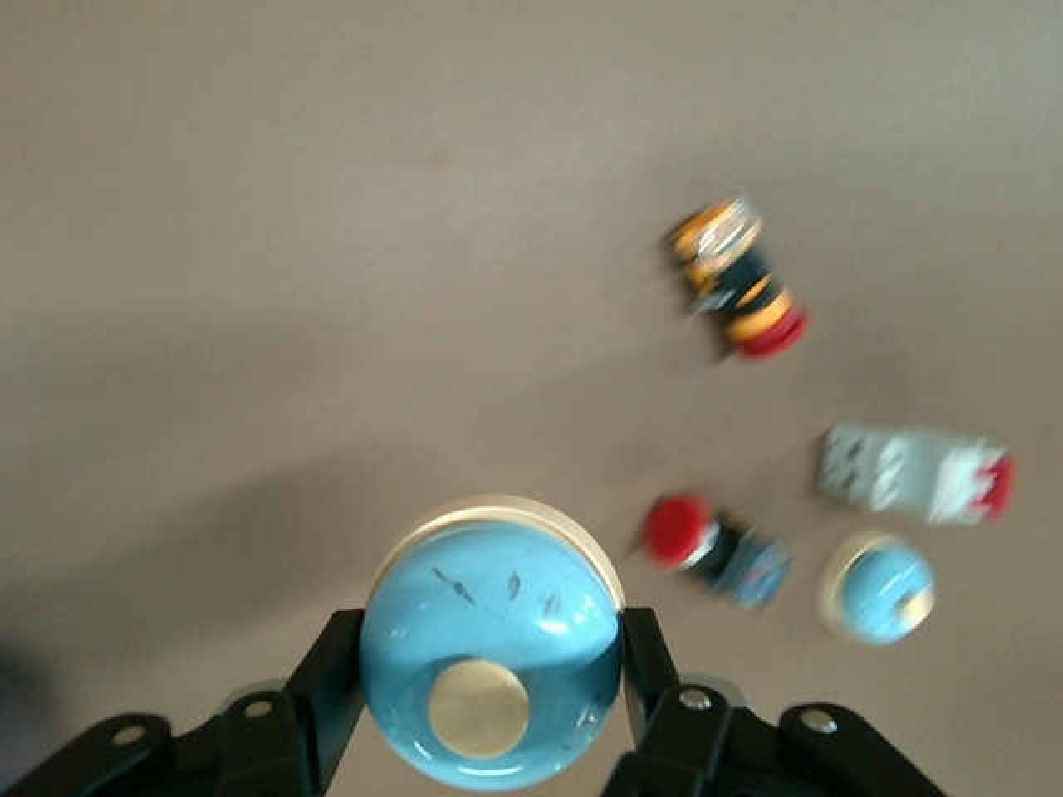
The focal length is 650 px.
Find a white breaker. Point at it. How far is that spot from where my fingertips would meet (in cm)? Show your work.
Where the fingertips would meet: at (492, 635), depth ≈ 16.4 cm
White breaker: at (916, 474), depth ≈ 34.5 cm
Forward = object depth − fingertip depth = 34.5 − 16.4 = 18.1 cm
Right of the fingertips ≈ 21.7 cm
Down from the fingertips ≈ -2.0 cm
Total distance = √(forward² + right² + down²) = √(18.1² + 21.7² + (-2.0)²) = 28.3 cm
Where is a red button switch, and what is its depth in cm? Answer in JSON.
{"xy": [713, 548], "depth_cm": 33.7}
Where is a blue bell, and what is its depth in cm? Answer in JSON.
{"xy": [490, 656], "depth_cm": 12.4}
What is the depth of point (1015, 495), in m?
0.457
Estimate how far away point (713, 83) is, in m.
0.321
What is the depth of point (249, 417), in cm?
27.5
